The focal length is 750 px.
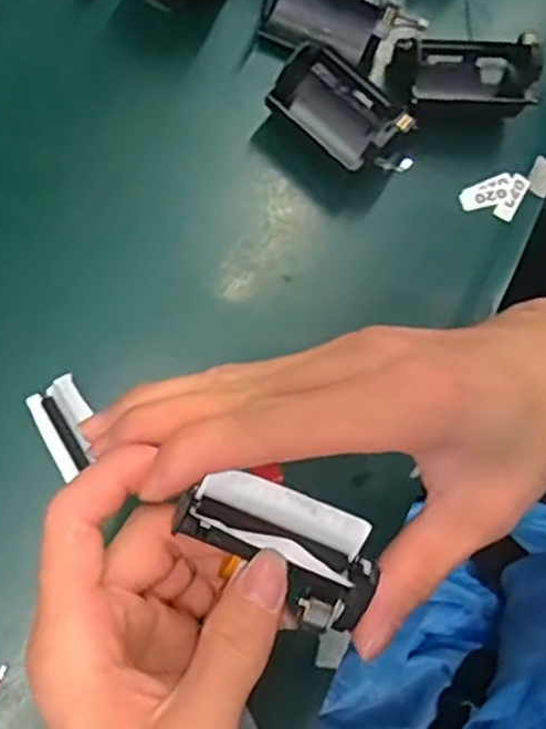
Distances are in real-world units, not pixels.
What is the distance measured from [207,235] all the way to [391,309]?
0.107m

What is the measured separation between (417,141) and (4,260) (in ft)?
0.774

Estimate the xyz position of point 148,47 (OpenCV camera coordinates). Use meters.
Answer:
(-0.074, -0.183, 0.433)

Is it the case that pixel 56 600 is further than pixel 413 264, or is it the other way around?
pixel 413 264

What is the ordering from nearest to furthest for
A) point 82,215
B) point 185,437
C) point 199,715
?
1. point 199,715
2. point 185,437
3. point 82,215

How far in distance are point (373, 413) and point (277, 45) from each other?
0.962 ft

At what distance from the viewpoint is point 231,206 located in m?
0.417

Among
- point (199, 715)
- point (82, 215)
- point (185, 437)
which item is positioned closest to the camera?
point (199, 715)

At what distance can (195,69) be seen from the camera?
1.434ft

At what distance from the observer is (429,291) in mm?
412

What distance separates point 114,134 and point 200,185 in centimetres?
5.5

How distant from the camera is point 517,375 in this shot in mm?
248

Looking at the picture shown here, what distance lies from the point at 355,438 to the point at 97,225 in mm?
227

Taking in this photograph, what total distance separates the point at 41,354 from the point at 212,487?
0.548 feet

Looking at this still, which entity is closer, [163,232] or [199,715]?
[199,715]

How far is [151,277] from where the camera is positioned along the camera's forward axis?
0.394 meters

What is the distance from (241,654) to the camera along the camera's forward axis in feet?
0.720

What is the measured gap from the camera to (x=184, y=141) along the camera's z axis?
42.2 cm

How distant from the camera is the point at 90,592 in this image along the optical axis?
216 millimetres

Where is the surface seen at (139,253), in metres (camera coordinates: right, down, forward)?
(-0.072, -0.059, 0.396)

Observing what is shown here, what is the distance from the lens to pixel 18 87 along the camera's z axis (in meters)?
0.405

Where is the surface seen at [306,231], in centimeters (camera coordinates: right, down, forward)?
(1.7, -7.2, 41.6)

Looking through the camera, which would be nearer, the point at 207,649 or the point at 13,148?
the point at 207,649
